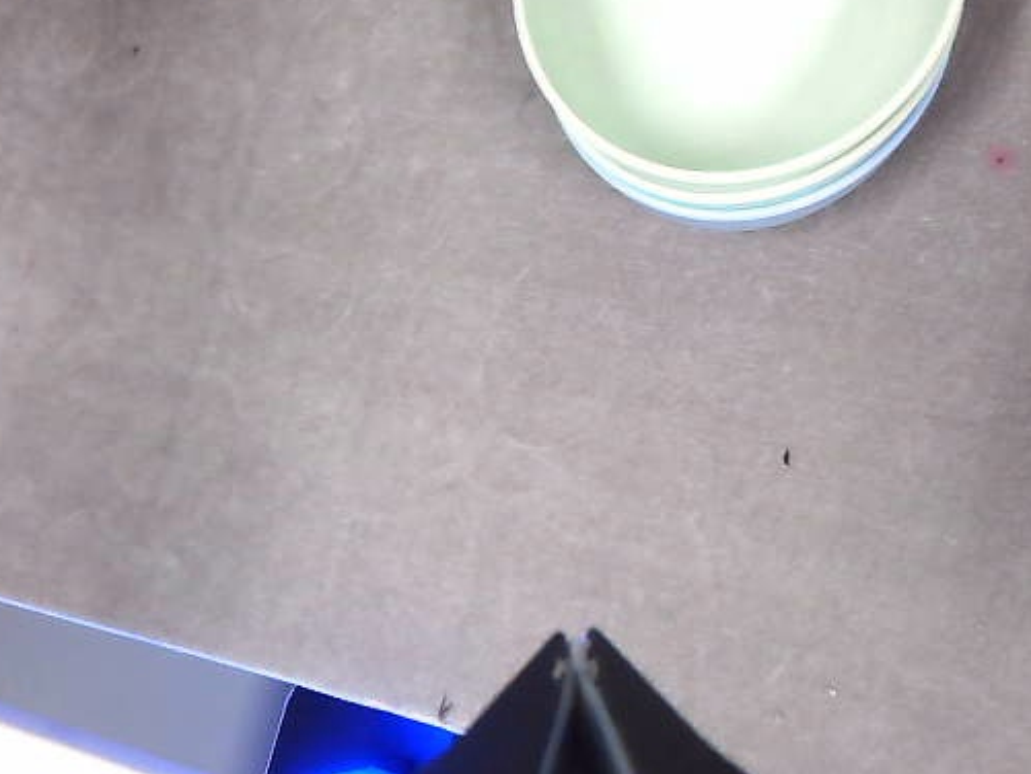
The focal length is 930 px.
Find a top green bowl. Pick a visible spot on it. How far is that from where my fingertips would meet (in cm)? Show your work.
Where the fingertips would meet: pixel (577, 655), depth ≈ 13.4 cm
Top green bowl: pixel (723, 87), depth ≈ 36.3 cm
Ahead = object depth - fingertip depth = 36.3 - 13.4 = 22.9 cm
Right of the fingertips ≈ 5.7 cm
Down from the fingertips ≈ -17.7 cm
Distance = sqrt(ahead^2 + right^2 + down^2) = sqrt(22.9^2 + 5.7^2 + (-17.7)^2) = 29.5 cm
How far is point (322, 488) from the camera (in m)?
0.39
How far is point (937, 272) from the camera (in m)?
0.34
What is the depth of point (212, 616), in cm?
38.8
